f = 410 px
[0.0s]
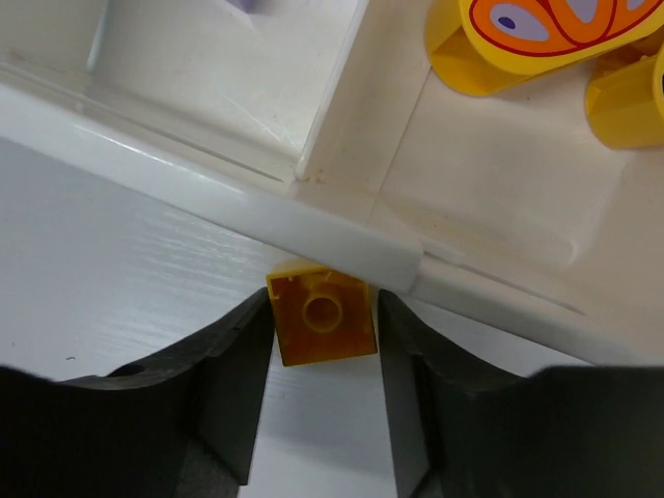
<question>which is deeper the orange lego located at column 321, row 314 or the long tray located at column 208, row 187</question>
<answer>the orange lego</answer>
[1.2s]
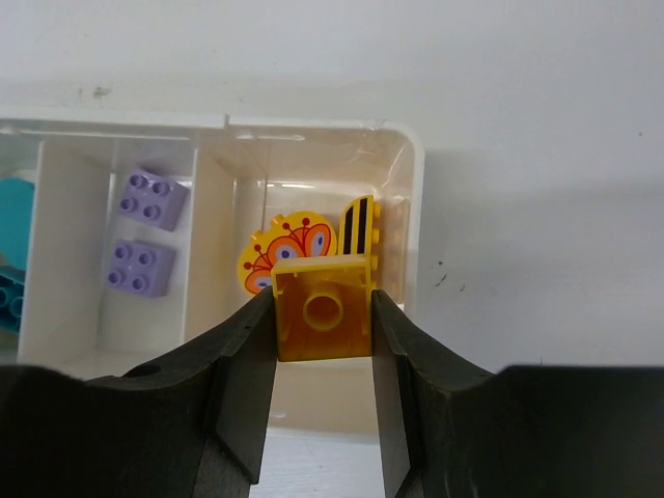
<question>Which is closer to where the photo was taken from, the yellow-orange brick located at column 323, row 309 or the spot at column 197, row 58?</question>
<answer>the yellow-orange brick located at column 323, row 309</answer>
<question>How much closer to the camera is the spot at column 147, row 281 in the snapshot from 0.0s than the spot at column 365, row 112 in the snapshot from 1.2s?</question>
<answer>0.123 metres</answer>
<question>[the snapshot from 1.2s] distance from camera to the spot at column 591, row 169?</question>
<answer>0.266 metres</answer>
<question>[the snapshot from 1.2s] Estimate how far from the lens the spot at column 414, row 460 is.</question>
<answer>0.063 metres</answer>
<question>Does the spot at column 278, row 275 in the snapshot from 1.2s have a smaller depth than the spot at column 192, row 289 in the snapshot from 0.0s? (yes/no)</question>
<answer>yes</answer>
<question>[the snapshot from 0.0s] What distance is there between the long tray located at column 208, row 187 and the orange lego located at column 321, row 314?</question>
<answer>0.072 metres</answer>
